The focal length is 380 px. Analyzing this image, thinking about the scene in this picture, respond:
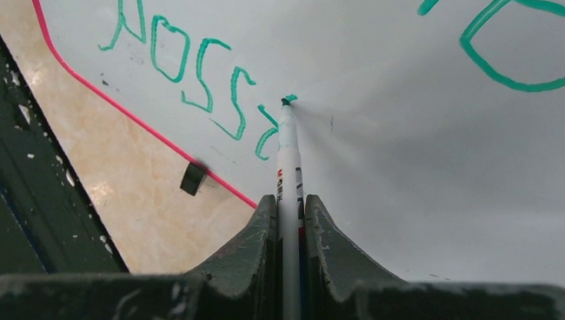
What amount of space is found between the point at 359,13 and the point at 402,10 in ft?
0.052

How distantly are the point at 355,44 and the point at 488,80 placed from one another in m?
0.048

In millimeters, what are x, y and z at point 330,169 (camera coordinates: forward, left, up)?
(202, -26, -5)

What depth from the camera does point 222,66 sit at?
0.190m

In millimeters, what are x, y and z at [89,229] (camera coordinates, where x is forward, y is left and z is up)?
(335, 166, -60)

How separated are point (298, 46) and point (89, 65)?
0.177 m

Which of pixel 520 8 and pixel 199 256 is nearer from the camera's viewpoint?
pixel 520 8

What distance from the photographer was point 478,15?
0.108 metres

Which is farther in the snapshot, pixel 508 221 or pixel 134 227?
pixel 134 227

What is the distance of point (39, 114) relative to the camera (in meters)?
0.329

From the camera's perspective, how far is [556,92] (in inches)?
4.39

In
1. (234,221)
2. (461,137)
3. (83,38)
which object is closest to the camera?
(461,137)

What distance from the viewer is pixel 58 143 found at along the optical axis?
33.1 cm

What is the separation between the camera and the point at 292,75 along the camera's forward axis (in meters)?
0.168

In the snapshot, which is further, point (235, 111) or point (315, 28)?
point (235, 111)

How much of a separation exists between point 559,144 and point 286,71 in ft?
0.361

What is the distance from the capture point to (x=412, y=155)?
16.3 cm

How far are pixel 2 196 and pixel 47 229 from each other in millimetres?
47

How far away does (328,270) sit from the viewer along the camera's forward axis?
0.075 metres

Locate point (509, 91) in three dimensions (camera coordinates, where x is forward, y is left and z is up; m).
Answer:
(0.119, -0.076, 0.023)

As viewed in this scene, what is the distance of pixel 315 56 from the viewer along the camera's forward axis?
0.153m

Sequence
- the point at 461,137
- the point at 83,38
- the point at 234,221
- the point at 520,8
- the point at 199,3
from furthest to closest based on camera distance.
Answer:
the point at 234,221
the point at 83,38
the point at 199,3
the point at 461,137
the point at 520,8

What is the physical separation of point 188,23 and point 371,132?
101mm
